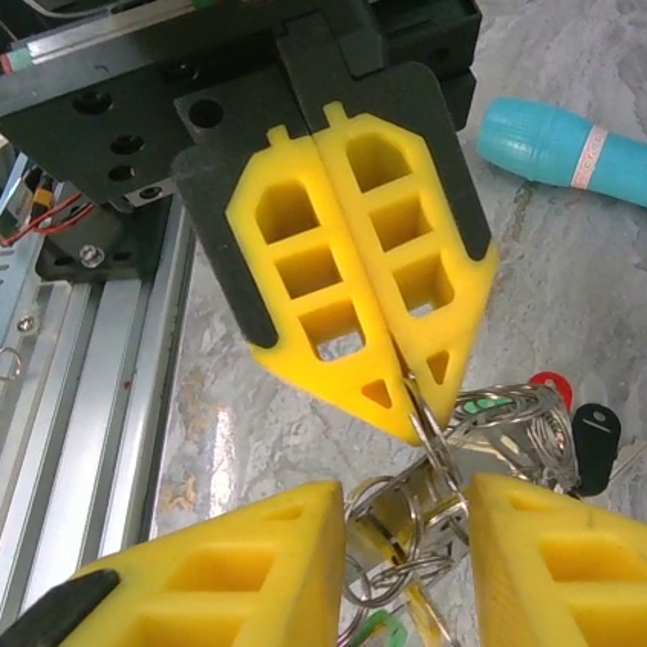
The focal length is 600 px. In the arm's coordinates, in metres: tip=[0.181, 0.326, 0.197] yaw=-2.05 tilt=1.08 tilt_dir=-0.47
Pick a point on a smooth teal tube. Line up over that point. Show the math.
Smooth teal tube: at (529, 138)
Where the gripper would land: (421, 635)
Offset right in the picture ≈ 0.071 m
Offset up in the picture ≈ 0.239 m
Picture right, in the arm's axes = (cos(yaw), sin(yaw)) = (cos(-2.05), sin(-2.05)) = (-0.461, -0.887)
Picture up, in the arm's axes = (-sin(yaw), cos(yaw)) = (0.887, -0.461)
Move = offset right × picture right + offset up × picture up = 0.071 × (-0.461, -0.887) + 0.239 × (0.887, -0.461) = (0.179, -0.173) m
Target = tip + move = (0.181, 0.326) + (0.179, -0.173) = (0.360, 0.153) m
Length of the move = √(0.179² + (-0.173)²) = 0.249 m
Already lined up (within 0.02 m)? 0.249 ≥ 0.02, so no
